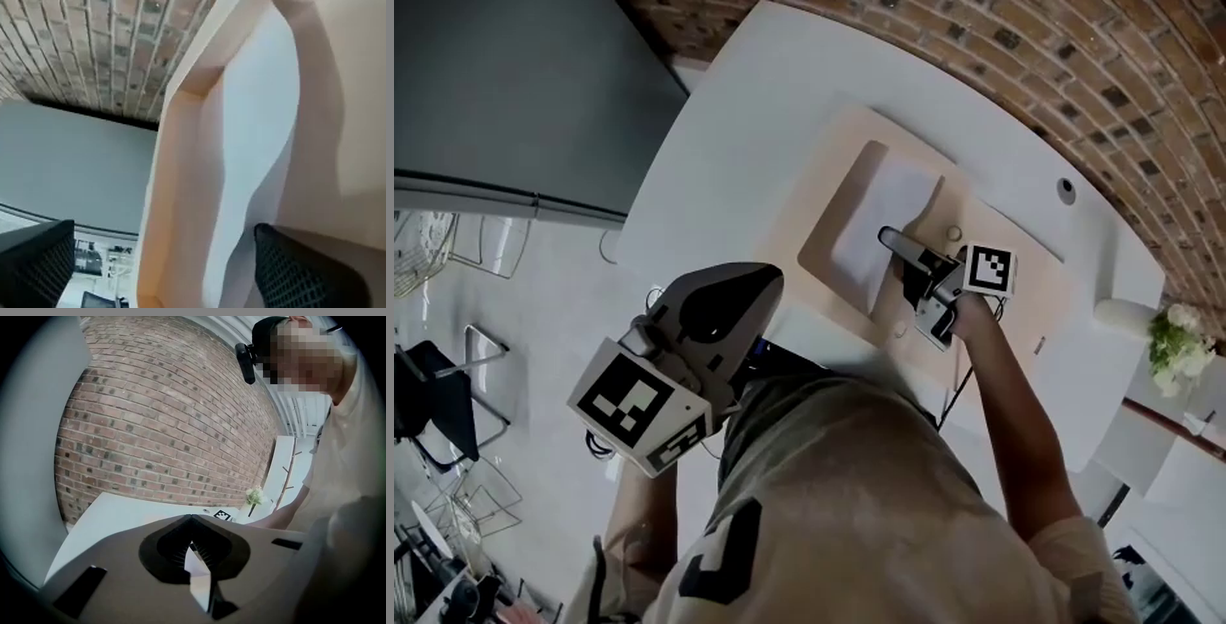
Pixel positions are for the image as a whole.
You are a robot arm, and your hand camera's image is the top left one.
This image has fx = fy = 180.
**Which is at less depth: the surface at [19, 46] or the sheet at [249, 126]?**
the sheet at [249, 126]

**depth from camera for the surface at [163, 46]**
42.6 cm

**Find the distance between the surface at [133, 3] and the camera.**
29.6 cm

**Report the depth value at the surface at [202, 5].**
30.5 cm

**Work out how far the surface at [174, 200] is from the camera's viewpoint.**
20.9 cm

